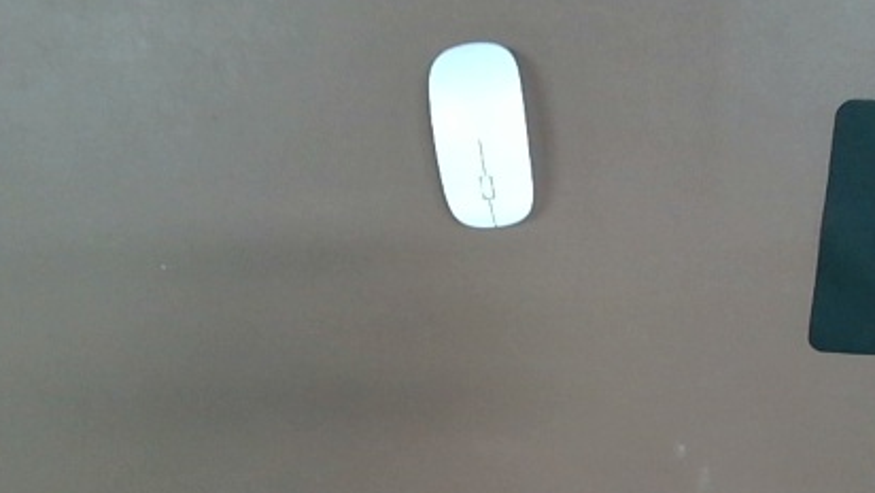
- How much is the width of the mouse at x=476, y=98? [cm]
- ~6.0cm.
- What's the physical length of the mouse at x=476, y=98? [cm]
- ~11.5cm.
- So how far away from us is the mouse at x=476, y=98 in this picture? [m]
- ~0.508m.
